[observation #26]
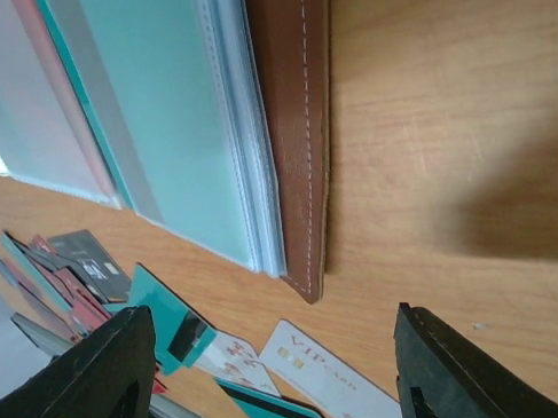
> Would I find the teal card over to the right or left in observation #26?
left
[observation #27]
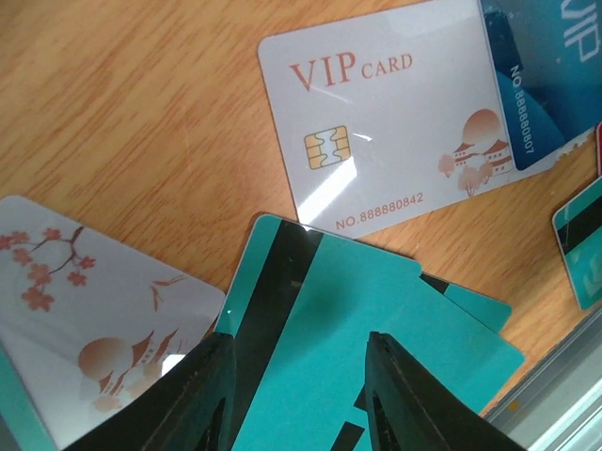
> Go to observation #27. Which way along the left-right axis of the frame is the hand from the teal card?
left
